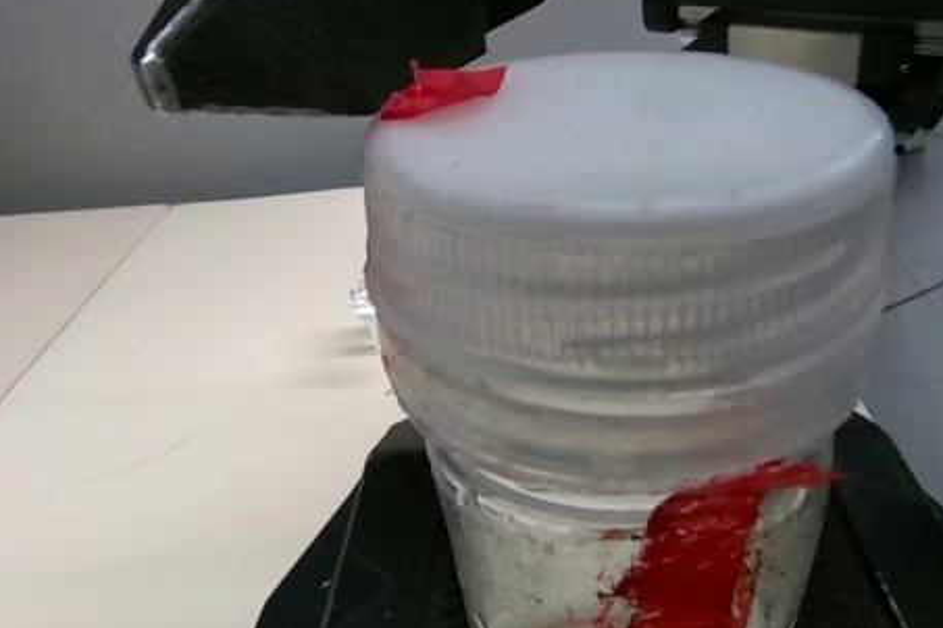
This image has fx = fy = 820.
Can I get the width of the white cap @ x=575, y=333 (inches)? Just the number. 1.5
